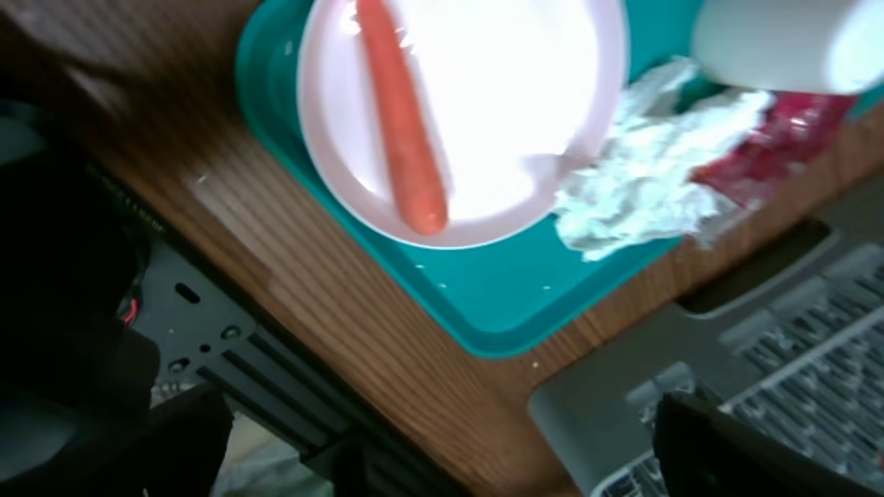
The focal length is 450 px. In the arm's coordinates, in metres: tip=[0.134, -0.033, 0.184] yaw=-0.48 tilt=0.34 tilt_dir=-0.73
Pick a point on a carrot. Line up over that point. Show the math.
Carrot: at (419, 192)
Where the gripper would land: (334, 144)
Gap right in the image: about 0.040 m
Gap up in the image: about -0.022 m
Image right, in the arm's axes = (cos(yaw), sin(yaw)) = (cos(-0.48), sin(-0.48)) = (0.887, -0.462)
Image up, in the arm's axes = (-sin(yaw), cos(yaw)) = (0.462, 0.887)
Move = gap right * image right + gap up * image up = 0.040 * (0.887, -0.462) + (-0.022) * (0.462, 0.887) = (0.025, -0.038) m
Target = tip + move = (0.134, -0.033) + (0.025, -0.038) = (0.159, -0.071) m
Length of the move = sqrt(0.025^2 + (-0.038)^2) = 0.045 m
Lined up before the move (within 0.02 m)? 0.045 >= 0.02, so no
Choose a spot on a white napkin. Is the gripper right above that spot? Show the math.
White napkin: at (630, 202)
Where the gripper would land: (334, 144)
Gap right in the image: about 0.181 m
Gap up in the image: about -0.044 m
Image right, in the arm's axes = (cos(yaw), sin(yaw)) = (cos(-0.48), sin(-0.48)) = (0.887, -0.462)
Image up, in the arm's axes = (-sin(yaw), cos(yaw)) = (0.462, 0.887)
Move = gap right * image right + gap up * image up = 0.181 * (0.887, -0.462) + (-0.044) * (0.462, 0.887) = (0.140, -0.123) m
Target = tip + move = (0.134, -0.033) + (0.140, -0.123) = (0.274, -0.156) m
Length of the move = sqrt(0.140^2 + (-0.123)^2) = 0.186 m
Lined up (within 0.02 m)? 0.186 >= 0.02, so no
